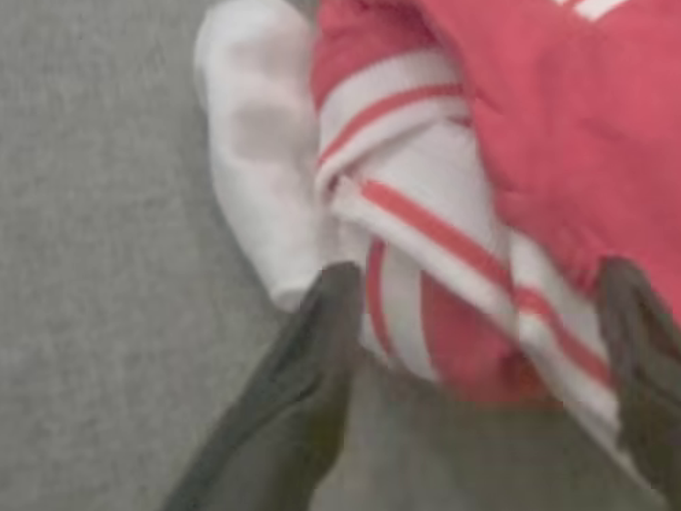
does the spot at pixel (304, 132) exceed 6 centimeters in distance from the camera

yes

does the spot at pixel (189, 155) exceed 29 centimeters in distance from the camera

no

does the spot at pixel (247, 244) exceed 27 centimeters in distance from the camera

no

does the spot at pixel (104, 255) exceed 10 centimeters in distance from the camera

yes

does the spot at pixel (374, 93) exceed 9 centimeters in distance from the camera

yes

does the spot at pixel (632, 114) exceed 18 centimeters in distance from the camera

no

